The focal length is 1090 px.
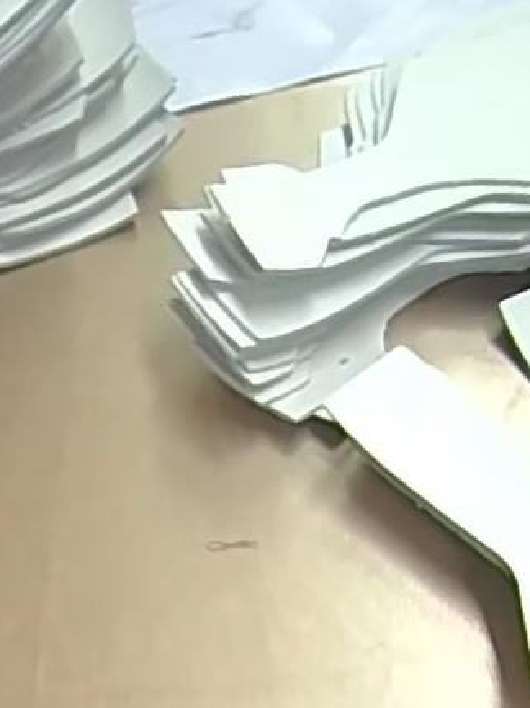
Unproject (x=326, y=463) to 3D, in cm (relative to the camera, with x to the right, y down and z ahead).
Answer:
(1.9, 3.4, 33.2)

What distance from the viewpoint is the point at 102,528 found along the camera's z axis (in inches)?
12.79

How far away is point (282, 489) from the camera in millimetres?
327

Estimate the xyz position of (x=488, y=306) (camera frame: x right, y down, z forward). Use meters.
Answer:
(0.071, -0.014, 0.354)

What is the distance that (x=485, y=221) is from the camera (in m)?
0.344

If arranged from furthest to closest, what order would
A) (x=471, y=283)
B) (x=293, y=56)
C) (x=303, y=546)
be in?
(x=293, y=56), (x=471, y=283), (x=303, y=546)

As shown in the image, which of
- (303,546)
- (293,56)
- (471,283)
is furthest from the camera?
(293,56)

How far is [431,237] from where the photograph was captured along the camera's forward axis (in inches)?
13.69

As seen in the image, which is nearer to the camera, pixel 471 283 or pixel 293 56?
pixel 471 283

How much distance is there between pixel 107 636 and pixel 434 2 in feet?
0.945

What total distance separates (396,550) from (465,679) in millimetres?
44

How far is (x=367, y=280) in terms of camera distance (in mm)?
344

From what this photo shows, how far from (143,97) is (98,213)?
49 millimetres

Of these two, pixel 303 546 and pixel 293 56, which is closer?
pixel 303 546

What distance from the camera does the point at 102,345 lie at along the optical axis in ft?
1.209

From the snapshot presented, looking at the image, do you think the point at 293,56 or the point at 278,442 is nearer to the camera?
the point at 278,442

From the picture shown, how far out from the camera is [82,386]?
358 millimetres

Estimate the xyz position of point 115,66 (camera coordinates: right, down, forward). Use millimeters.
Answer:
(-55, -103, 405)

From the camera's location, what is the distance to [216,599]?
1.004 feet

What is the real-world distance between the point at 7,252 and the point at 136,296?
0.054 metres

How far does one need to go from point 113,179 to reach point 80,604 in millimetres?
168

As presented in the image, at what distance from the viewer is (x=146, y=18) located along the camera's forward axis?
0.475 meters

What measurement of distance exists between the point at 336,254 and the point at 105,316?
8.8cm
